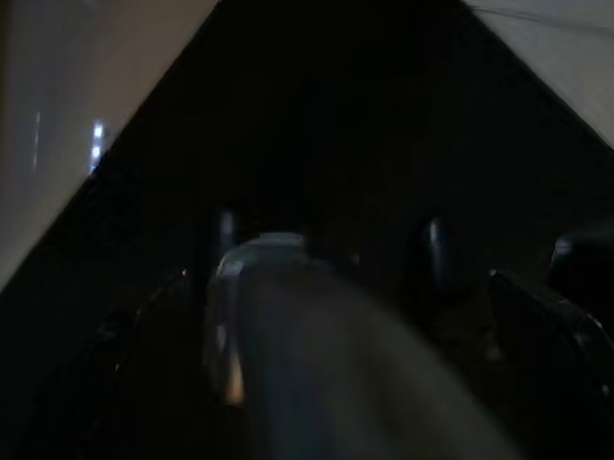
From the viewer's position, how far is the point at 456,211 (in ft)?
2.099

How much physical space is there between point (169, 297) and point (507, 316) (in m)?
0.071

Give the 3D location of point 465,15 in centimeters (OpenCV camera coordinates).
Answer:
(19.5, -26.4, 61.2)

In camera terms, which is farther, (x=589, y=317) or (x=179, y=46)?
(x=179, y=46)

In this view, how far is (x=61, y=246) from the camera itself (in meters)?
0.549

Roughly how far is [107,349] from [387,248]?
0.549 m

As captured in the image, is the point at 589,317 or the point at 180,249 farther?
the point at 180,249

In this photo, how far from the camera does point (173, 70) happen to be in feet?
1.860

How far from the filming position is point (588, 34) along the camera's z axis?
0.645m

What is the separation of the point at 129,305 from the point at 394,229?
1.778ft

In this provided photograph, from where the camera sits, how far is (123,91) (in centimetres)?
56.0

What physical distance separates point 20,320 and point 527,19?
2.306 ft

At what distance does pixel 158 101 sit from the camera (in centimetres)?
56.6

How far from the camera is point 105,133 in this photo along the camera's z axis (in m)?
0.557

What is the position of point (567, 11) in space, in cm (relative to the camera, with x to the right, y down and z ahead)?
(33.4, -28.0, 63.7)

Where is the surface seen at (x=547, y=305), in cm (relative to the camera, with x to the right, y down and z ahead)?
(4.5, 1.4, 9.4)

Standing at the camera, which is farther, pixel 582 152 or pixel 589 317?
pixel 582 152

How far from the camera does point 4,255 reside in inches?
20.89

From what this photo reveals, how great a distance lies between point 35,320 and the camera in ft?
1.788

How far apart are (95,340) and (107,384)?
0.042ft
